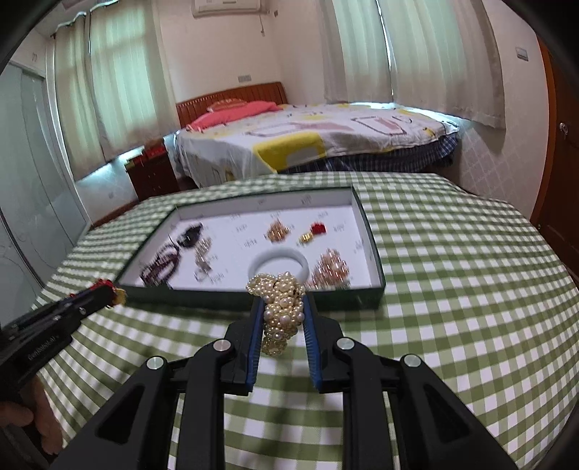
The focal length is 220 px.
From where the camera stands, is pixel (275, 218) or pixel (356, 90) closer? pixel (275, 218)
From where the camera stands, is pixel (253, 104) or pixel (439, 169) closer? pixel (439, 169)
From where the camera stands, is pixel (129, 167) or pixel (298, 304) closer? pixel (298, 304)
is pixel (182, 71) closer than 4 meters to the camera
Yes or no? Yes.
Pixel (182, 71) and pixel (356, 90): distance? (Unit: meters) Roughly is fine. Just about 1.9 meters.
Using depth, how far is pixel (253, 104) from pixel (298, 304)? (Unit: meters) Roughly is fine. roughly 2.4 meters
